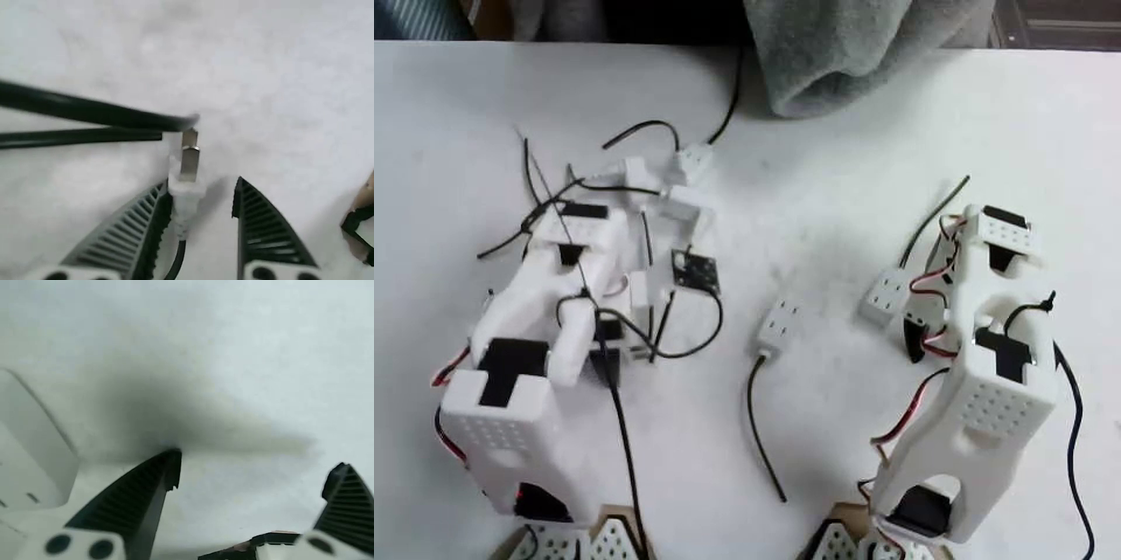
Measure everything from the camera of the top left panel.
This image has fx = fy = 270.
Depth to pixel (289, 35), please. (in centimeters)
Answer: It's about 10.9 centimeters away.
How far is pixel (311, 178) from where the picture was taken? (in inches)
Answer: 6.3 inches from the camera.
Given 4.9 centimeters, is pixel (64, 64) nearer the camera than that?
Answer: No.
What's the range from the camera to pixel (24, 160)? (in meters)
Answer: That's 0.099 meters.
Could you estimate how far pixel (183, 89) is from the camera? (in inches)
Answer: Looks like 4.1 inches.
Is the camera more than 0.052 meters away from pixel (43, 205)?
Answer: Yes.
